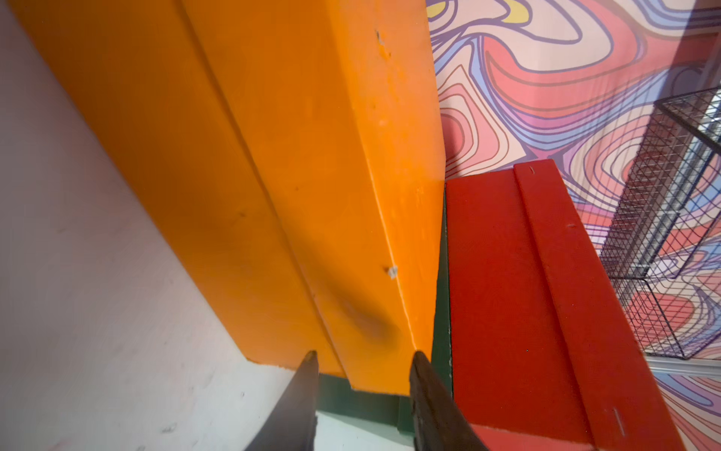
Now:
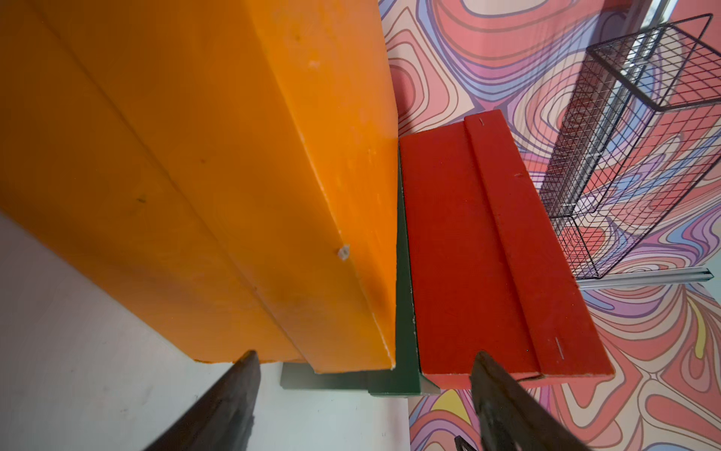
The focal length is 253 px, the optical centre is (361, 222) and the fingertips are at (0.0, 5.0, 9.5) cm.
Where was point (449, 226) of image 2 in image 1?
[493, 271]
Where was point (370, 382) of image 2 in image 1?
[399, 417]
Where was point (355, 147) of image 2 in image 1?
[406, 186]
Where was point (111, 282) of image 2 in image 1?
[203, 277]
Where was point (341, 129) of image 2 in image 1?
[395, 173]
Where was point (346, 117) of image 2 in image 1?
[399, 163]
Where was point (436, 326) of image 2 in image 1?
[474, 372]
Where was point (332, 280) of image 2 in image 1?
[377, 297]
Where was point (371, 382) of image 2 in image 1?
[400, 418]
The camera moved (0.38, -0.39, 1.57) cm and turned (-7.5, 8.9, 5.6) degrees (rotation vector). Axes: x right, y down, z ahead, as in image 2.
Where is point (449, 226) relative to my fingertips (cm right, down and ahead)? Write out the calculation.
Same point in image 1: (493, 271)
Lens distortion: small
Corrected for the turn = (493, 271) rotated by (7.5, -8.9, -5.6) degrees = (447, 225)
Parallax in x = 447 - 449 = -2 px, too small to triangulate
Depth ~ 23.7 cm
Right of the camera = (x - centre x) * depth / focal length = (449 - 361) * 23.7 / 253 = 8.2 cm
Down from the camera = (y - centre y) * depth / focal length = (226 - 222) * 23.7 / 253 = 0.4 cm
Offset = (right, down, depth) - fingertips = (8.2, 0.4, 23.7) - (0.0, 5.0, 9.5) = (8.2, -4.6, 14.2) cm
Would the fingertips close on that exact spot? no
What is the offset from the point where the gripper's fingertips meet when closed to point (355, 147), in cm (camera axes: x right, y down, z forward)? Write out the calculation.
Same point in image 1: (406, 186)
Lens distortion: small
Corrected for the turn = (406, 186) rotated by (7.5, -8.9, -5.6) degrees = (362, 150)
Parallax in x = 362 - 355 = 7 px, too small to triangulate
Depth ~ 9.9 cm
Right of the camera ~ -0.2 cm
Down from the camera ~ -2.7 cm
Offset = (right, down, depth) - fingertips = (-0.2, -2.7, 9.9) - (0.0, 5.0, 9.5) = (-0.2, -7.7, 0.4) cm
Would the fingertips close on that exact spot? no
